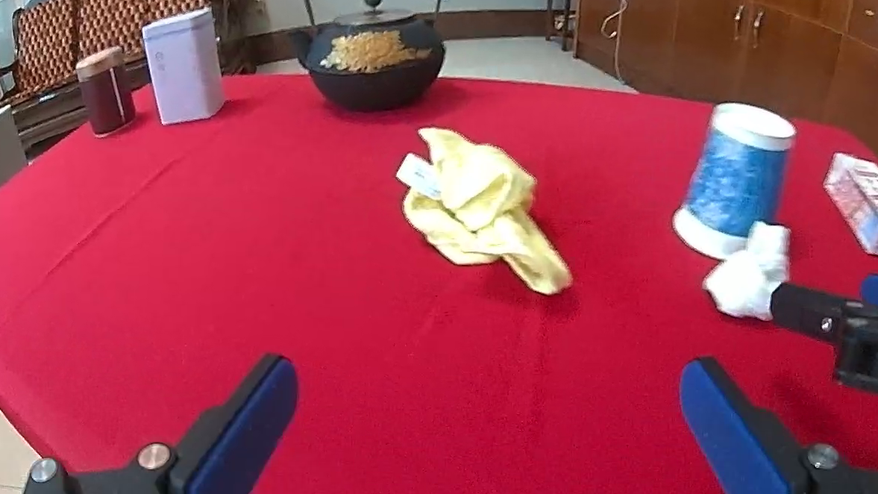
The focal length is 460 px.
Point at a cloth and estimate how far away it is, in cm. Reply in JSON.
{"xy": [483, 209], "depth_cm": 24.3}
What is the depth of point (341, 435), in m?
0.166
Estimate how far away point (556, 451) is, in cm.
16.4
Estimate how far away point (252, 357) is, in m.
0.195
